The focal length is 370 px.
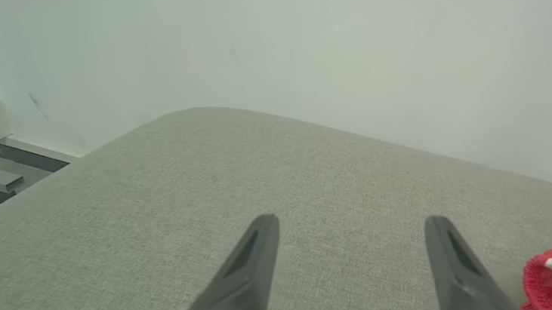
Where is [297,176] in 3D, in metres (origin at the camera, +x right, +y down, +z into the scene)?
(0.021, 0.020, 0.347)

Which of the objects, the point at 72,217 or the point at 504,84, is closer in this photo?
the point at 72,217

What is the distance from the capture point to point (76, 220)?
29.1 cm

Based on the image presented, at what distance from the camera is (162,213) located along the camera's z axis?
29.6 centimetres

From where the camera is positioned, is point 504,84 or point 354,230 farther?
point 504,84

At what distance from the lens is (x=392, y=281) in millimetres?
227

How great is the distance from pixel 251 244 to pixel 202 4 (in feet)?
2.12

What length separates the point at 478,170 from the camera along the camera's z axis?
38.3 centimetres

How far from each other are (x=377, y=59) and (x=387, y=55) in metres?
0.02

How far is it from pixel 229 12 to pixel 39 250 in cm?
50.3

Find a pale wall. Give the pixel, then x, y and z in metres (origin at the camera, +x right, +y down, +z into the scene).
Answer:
(383, 27), at (0.167, -0.196, 0.579)

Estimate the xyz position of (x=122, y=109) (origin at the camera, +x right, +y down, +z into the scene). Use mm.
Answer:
(-304, -87, 821)

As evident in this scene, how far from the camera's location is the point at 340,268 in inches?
9.41

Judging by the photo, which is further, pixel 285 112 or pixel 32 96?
pixel 32 96

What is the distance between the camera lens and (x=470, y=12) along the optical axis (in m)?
0.53

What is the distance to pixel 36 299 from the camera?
22.5cm

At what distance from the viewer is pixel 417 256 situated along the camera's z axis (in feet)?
0.81

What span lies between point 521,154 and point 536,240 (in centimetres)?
36.2
